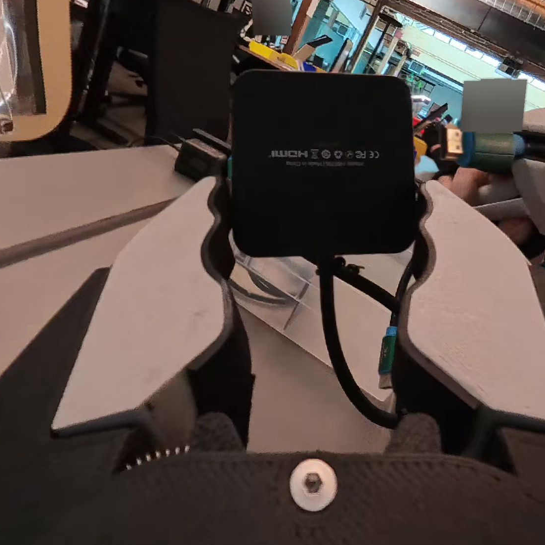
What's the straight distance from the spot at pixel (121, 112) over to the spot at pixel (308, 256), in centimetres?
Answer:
324.2
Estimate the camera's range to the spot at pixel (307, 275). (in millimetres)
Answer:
423
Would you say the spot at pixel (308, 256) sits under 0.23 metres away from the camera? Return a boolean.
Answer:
true
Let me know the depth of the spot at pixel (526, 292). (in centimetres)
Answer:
7.9
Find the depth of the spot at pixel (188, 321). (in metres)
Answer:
0.082
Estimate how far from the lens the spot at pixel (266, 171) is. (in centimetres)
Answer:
12.4
